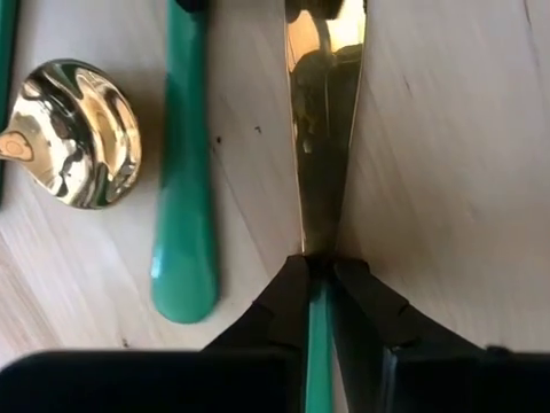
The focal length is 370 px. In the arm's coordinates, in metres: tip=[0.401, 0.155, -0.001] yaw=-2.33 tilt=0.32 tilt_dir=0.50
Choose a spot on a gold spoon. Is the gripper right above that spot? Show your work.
Gold spoon: at (75, 131)
Where the gripper would land: (322, 264)
Offset right in the picture: about -0.060 m
Offset up in the picture: about 0.040 m
Picture right, in the arm's axes = (cos(yaw), sin(yaw)) = (cos(-2.33), sin(-2.33)) = (-0.688, -0.725)
Picture up, in the arm's axes = (-sin(yaw), cos(yaw)) = (0.725, -0.688)
Move = offset right * picture right + offset up * picture up = -0.060 * (-0.688, -0.725) + 0.040 * (0.725, -0.688) = (0.070, 0.016) m
New position = tip + move = (0.401, 0.155) + (0.070, 0.016) = (0.471, 0.171) m
Distance to move = sqrt(0.070^2 + 0.016^2) = 0.072 m
Lined up (within 0.02 m)? 0.072 >= 0.02, so no
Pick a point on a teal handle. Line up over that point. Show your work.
Teal handle: at (319, 344)
Where the gripper would land: (322, 264)
Offset right in the picture: about 0.001 m
Offset up in the picture: about -0.024 m
Picture right, in the arm's axes = (cos(yaw), sin(yaw)) = (cos(-2.33), sin(-2.33)) = (-0.688, -0.725)
Picture up, in the arm's axes = (-sin(yaw), cos(yaw)) = (0.725, -0.688)
Move = offset right * picture right + offset up * picture up = 0.001 * (-0.688, -0.725) + (-0.024) * (0.725, -0.688) = (-0.018, 0.016) m
New position = tip + move = (0.401, 0.155) + (-0.018, 0.016) = (0.383, 0.171) m
Distance to move = sqrt((-0.018)^2 + 0.016^2) = 0.024 m
Lined up before the move (within 0.02 m)? 0.024 >= 0.02, so no
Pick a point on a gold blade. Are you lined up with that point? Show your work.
Gold blade: at (322, 126)
Where the gripper would land: (322, 264)
Offset right in the picture: about -0.001 m
Offset up in the picture: about 0.040 m
Picture right, in the arm's axes = (cos(yaw), sin(yaw)) = (cos(-2.33), sin(-2.33)) = (-0.688, -0.725)
Picture up, in the arm's axes = (-sin(yaw), cos(yaw)) = (0.725, -0.688)
Move = offset right * picture right + offset up * picture up = -0.001 * (-0.688, -0.725) + 0.040 * (0.725, -0.688) = (0.030, -0.027) m
New position = tip + move = (0.401, 0.155) + (0.030, -0.027) = (0.431, 0.128) m
Distance to move = sqrt(0.030^2 + (-0.027)^2) = 0.040 m
Lined up (within 0.02 m)? 0.040 >= 0.02, so no
